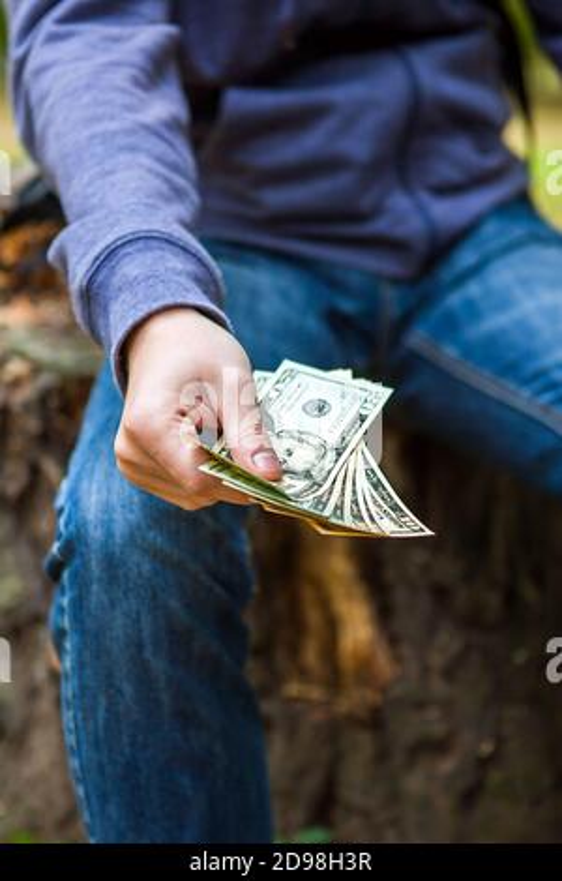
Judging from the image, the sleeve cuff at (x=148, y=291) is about 9.5 centimetres long.
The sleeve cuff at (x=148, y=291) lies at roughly 138.3 centimetres from the camera.
